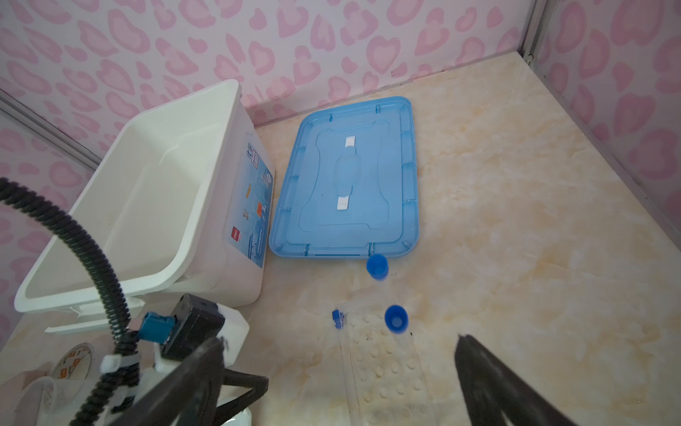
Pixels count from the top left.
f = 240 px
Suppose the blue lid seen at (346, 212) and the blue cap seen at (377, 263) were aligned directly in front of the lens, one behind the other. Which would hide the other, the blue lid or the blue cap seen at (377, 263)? The blue cap.
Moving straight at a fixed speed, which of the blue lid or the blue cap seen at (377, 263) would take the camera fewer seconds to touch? The blue cap.
